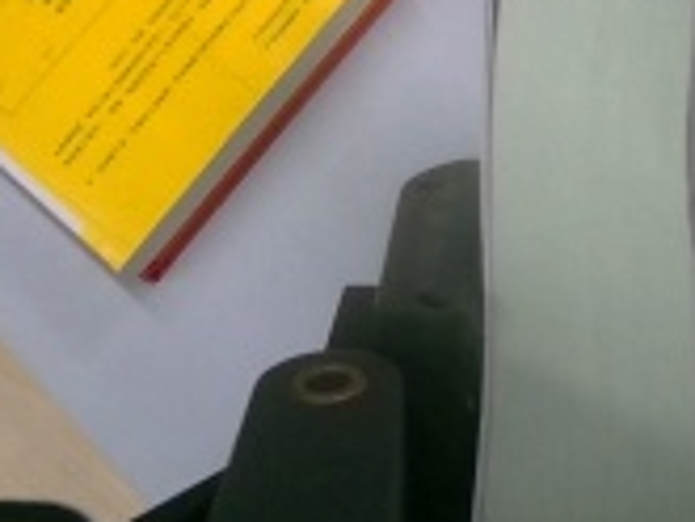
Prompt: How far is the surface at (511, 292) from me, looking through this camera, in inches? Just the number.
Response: 3

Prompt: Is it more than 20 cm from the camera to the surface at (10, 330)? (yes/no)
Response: Yes

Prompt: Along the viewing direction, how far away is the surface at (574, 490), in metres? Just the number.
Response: 0.07

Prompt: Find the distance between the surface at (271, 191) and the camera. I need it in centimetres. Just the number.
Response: 34

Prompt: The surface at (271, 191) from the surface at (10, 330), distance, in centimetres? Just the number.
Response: 11

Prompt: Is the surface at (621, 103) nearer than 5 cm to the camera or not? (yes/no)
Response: No

